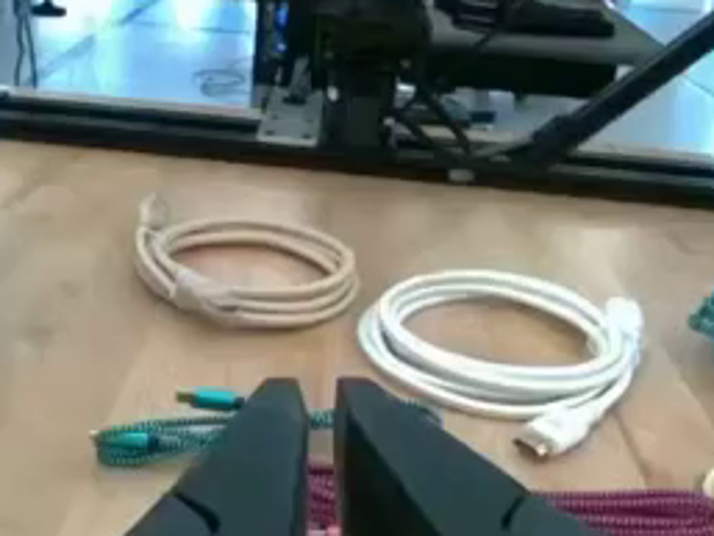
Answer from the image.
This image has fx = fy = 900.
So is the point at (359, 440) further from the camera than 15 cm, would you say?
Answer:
No.
